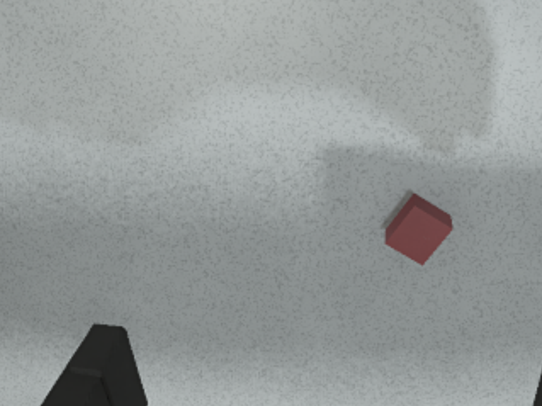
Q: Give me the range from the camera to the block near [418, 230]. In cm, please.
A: 23.5 cm.
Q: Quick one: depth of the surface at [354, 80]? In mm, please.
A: Roughly 224 mm from the viewpoint.
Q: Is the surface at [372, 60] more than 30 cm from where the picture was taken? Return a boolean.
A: False
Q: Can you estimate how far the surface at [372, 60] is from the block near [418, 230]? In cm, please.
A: 6.9 cm
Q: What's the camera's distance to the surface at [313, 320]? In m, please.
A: Around 0.279 m.
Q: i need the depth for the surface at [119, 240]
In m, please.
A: Maybe 0.279 m.
